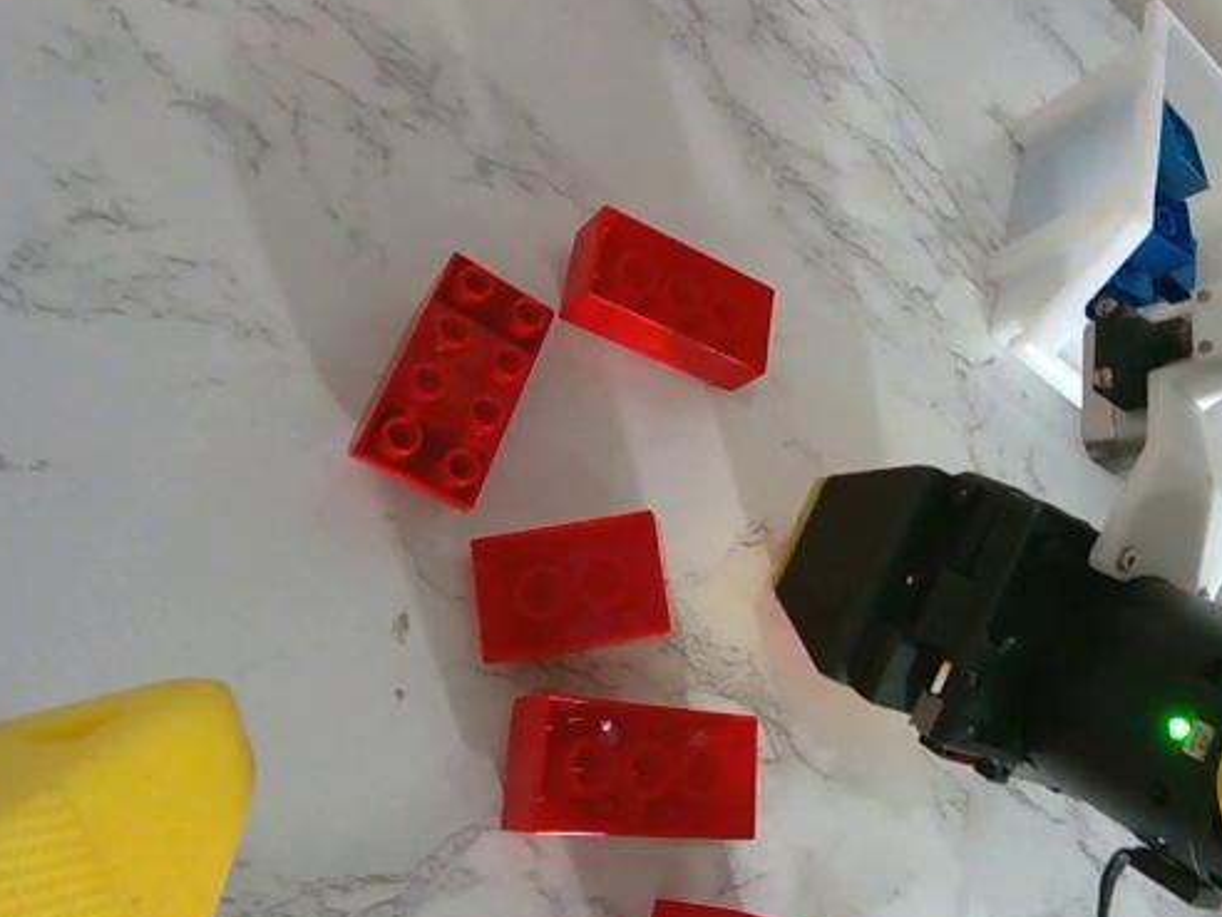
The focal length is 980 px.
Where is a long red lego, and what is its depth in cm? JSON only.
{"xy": [597, 766], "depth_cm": 23.8}
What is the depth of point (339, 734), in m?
0.224
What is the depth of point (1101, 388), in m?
0.249
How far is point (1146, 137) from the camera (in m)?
0.385
